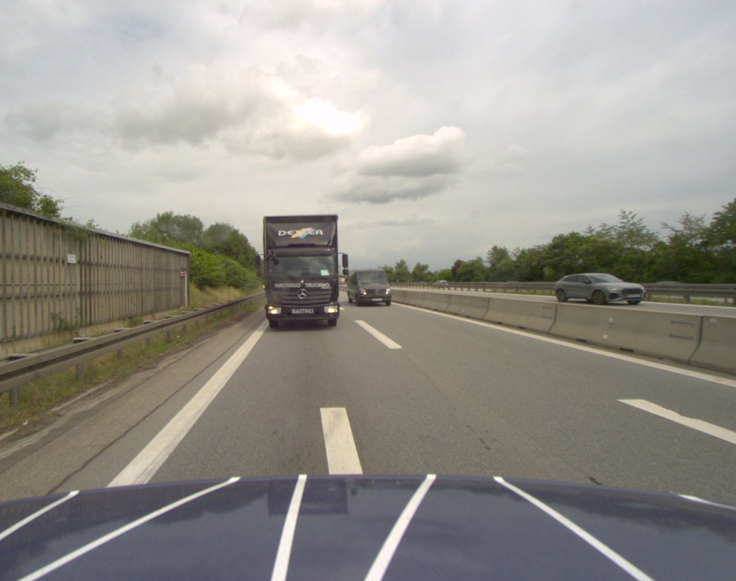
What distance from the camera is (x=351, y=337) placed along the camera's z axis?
1111 cm

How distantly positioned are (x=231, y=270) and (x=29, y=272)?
36862 mm

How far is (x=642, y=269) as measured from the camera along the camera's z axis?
200ft

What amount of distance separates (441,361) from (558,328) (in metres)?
4.19

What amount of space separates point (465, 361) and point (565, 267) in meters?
74.9

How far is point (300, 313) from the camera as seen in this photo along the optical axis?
11309 millimetres

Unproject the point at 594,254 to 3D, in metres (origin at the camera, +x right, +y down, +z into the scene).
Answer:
(35.66, -5.89, 69.55)

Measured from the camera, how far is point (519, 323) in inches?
477

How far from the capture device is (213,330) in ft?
39.8

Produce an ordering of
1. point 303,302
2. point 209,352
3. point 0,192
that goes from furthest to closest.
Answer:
point 303,302 → point 209,352 → point 0,192

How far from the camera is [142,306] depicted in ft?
38.1

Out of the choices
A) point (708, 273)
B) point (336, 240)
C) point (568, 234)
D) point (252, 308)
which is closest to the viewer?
point (336, 240)

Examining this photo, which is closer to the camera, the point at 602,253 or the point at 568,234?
the point at 602,253

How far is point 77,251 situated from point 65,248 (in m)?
0.36

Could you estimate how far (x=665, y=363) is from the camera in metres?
7.54

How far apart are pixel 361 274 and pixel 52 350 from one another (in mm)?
19166

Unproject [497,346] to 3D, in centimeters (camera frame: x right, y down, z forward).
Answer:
(290, 130, 965)

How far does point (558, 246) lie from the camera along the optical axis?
80273mm

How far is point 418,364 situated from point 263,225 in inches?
307

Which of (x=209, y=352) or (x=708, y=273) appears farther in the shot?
(x=708, y=273)

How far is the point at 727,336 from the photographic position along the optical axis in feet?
22.4

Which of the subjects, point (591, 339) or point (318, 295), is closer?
point (591, 339)

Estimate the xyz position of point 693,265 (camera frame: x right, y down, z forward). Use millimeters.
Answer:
(37915, -3075, 53366)
